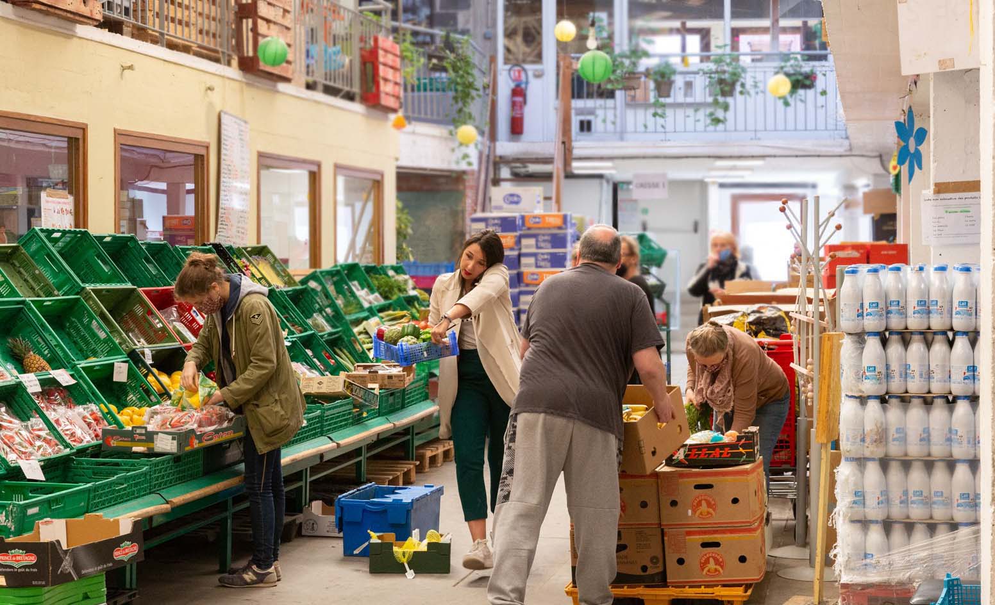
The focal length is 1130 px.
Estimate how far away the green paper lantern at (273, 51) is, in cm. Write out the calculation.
Edge pixels: (257, 51), (289, 51)
Physical size ≈ 27.4 cm
Apparent size = 289 - 257 = 32 px
Distance from the camera = focal length × physical size / apparent size = 1130 × 27.4 / 32 = 967.6 cm
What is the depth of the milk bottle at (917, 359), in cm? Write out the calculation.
Edge pixels: (917, 332), (917, 394)
Physical size ≈ 27.0 cm
Apparent size = 394 - 332 = 62 px
Distance from the camera = focal length × physical size / apparent size = 1130 × 27.0 / 62 = 492.1 cm
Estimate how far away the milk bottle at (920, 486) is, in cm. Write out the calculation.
Edge pixels: (917, 460), (919, 520)
Physical size ≈ 26.3 cm
Apparent size = √((919 - 917)² + (520 - 460)²) = 60 px
Distance from the camera = focal length × physical size / apparent size = 1130 × 26.3 / 60 = 495.3 cm
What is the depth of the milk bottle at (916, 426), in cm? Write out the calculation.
Edge pixels: (916, 396), (918, 457)
Physical size ≈ 26.7 cm
Apparent size = √((918 - 916)² + (457 - 396)²) = 61 px
Distance from the camera = focal length × physical size / apparent size = 1130 × 26.7 / 61 = 494.6 cm
